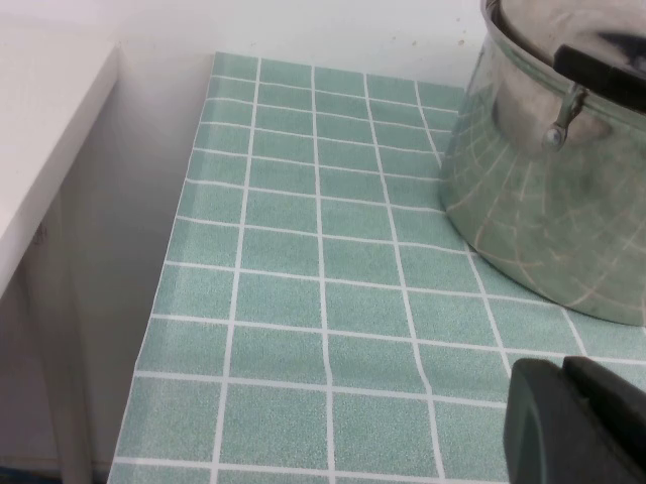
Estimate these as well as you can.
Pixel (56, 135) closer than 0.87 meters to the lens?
Yep
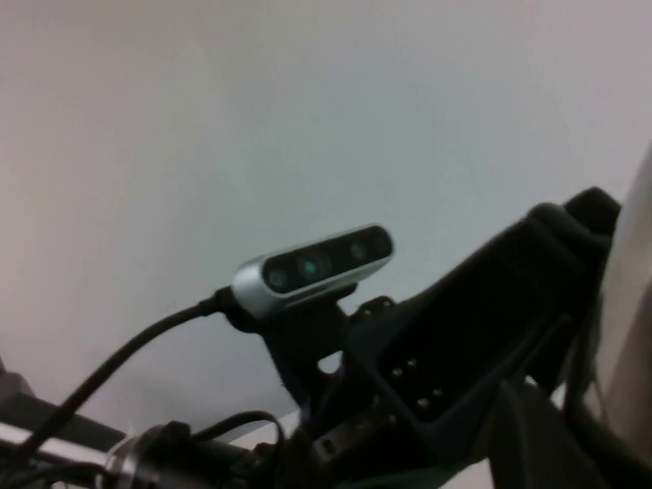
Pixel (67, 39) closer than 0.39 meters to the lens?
Nope
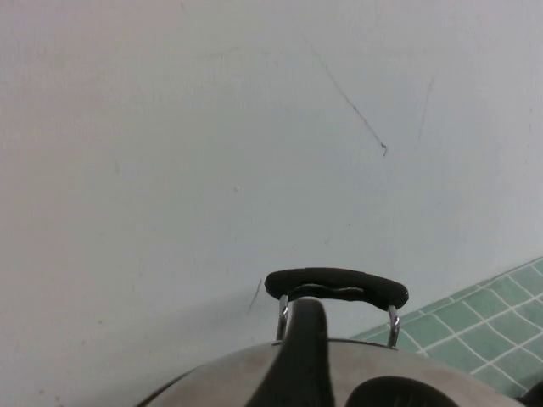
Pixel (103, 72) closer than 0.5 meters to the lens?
Yep
